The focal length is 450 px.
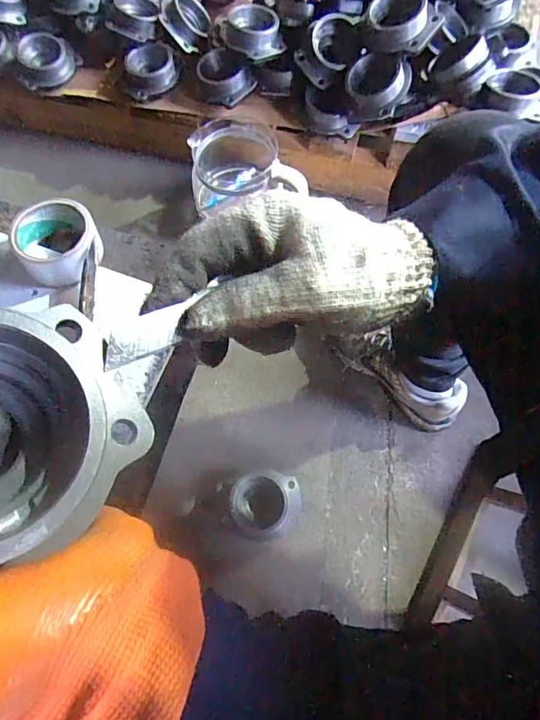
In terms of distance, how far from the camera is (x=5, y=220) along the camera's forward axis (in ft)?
1.775

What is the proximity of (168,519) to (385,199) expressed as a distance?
0.692 meters

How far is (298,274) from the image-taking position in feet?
0.655

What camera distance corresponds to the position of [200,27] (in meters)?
0.815

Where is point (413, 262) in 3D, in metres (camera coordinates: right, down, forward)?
(0.069, -0.047, 0.222)

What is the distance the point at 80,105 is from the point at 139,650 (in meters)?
0.947

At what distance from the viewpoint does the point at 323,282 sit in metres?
0.201

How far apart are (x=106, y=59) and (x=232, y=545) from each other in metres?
0.894

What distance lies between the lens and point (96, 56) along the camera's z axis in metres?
0.839

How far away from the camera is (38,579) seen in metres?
0.138

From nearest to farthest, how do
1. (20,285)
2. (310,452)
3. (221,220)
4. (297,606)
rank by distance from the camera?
(221,220), (20,285), (297,606), (310,452)

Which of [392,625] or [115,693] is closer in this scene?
[115,693]

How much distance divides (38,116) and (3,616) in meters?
0.987

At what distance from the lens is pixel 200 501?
0.673 m

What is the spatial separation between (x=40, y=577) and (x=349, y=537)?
0.605 m

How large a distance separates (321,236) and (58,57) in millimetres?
863

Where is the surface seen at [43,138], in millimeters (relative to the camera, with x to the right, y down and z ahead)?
(-456, -449, 879)

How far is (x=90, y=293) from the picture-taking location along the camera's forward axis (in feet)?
1.554

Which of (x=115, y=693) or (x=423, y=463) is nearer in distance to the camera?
(x=115, y=693)

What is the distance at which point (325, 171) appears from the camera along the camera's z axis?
85.2 centimetres

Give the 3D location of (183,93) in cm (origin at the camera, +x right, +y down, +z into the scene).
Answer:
(-15.8, -48.4, 80.3)

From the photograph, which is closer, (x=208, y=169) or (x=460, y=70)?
(x=460, y=70)

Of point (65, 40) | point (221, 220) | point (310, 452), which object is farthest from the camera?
point (65, 40)
